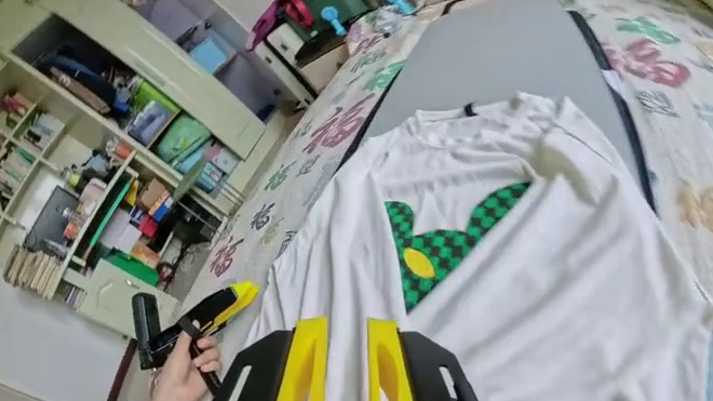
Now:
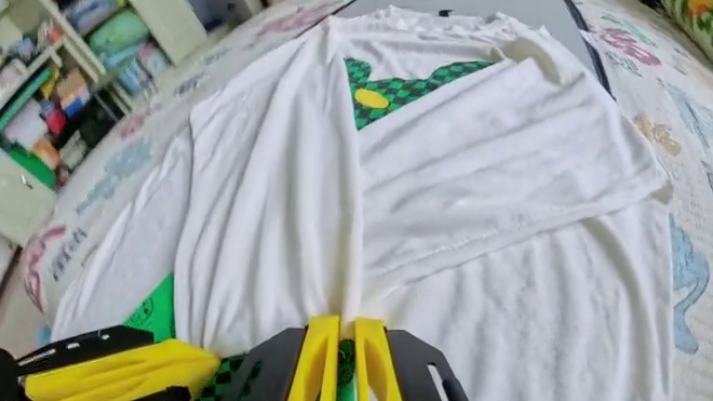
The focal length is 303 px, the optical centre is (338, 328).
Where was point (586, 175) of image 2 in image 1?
[614, 341]
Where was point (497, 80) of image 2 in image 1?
[531, 222]
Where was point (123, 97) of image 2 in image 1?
[205, 198]
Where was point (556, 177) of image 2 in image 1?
[584, 351]
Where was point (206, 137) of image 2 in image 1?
[290, 305]
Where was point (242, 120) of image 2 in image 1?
[316, 289]
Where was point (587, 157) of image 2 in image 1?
[620, 309]
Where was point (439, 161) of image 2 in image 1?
[478, 355]
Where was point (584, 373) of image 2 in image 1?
out of view
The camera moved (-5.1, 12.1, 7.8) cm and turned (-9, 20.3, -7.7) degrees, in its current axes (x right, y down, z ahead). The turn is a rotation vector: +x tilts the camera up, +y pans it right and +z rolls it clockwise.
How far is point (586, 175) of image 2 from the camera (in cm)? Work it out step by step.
Same point in image 1: (614, 341)
Lens distortion: too large to triangulate
Depth ≈ 18.0 cm
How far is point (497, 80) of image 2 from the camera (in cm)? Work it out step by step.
Same point in image 1: (531, 222)
Lens distortion: too large to triangulate
Depth ≈ 23.8 cm
